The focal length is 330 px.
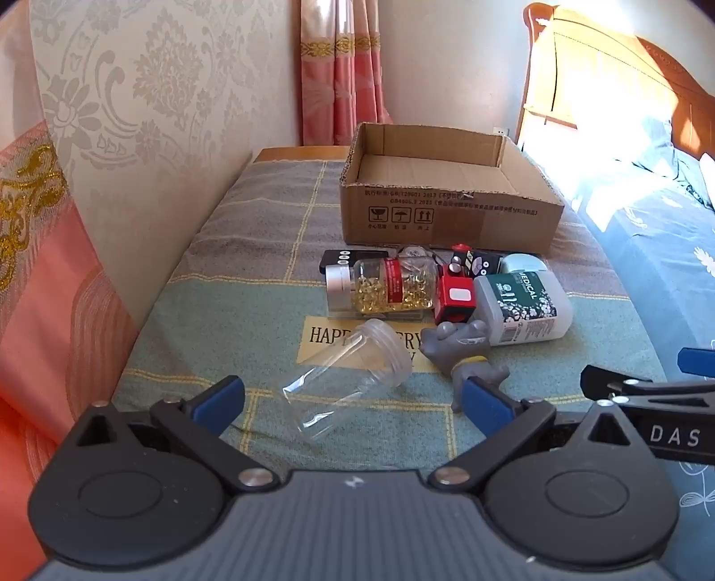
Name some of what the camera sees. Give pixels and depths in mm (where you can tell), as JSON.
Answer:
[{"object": "open cardboard box", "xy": [447, 215], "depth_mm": 335}, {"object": "red cube", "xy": [455, 303], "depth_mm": 254}, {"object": "clear empty jar", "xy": [344, 380]}, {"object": "capsule bottle", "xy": [384, 286], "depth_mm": 263}]

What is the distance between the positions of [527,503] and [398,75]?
5.286ft

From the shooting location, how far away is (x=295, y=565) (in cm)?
3.7

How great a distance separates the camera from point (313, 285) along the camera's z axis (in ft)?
1.10

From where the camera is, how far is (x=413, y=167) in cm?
49.4

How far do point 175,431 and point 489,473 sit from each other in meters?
0.07

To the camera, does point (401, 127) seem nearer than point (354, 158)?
No

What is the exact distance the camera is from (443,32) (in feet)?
3.55

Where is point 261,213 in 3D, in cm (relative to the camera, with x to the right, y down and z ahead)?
(-12.0, -11.2, 41.1)

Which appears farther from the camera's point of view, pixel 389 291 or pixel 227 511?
pixel 389 291

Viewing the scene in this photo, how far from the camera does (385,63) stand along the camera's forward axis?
1.22 m

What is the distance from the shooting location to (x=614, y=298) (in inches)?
12.46

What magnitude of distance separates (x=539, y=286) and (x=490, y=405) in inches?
8.19

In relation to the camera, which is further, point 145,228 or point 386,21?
point 386,21

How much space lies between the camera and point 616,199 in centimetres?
72.6

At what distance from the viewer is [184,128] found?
0.34 meters

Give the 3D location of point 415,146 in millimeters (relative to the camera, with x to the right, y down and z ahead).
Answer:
(104, -258, 511)

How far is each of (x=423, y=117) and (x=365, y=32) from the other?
0.64 m
